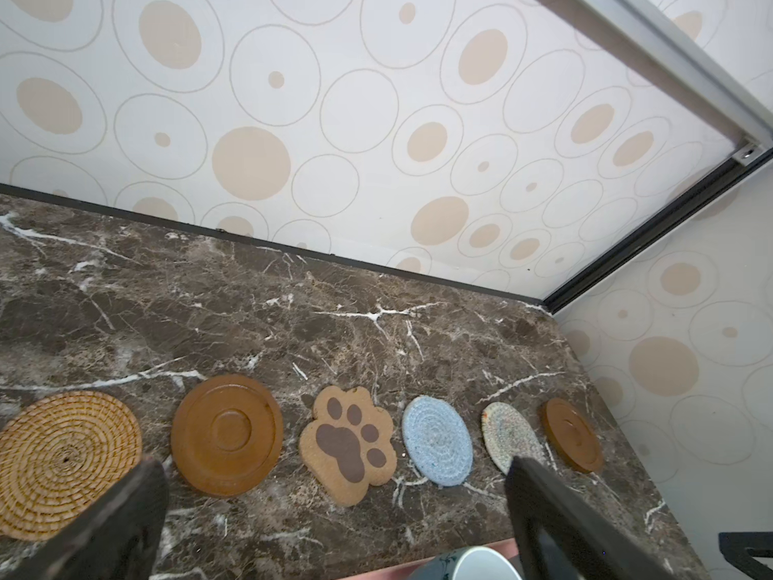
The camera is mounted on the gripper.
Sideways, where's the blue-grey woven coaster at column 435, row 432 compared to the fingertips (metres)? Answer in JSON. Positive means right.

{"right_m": 0.131}

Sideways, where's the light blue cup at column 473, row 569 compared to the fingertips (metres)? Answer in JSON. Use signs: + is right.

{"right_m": 0.111}

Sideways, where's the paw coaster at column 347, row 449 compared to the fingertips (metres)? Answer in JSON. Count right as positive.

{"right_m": 0.014}

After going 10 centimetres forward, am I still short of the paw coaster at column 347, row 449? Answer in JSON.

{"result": true}

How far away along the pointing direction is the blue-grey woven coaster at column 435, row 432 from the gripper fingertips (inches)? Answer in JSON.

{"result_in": 10.2}

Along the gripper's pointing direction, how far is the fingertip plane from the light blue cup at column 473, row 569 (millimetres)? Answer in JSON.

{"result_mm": 90}

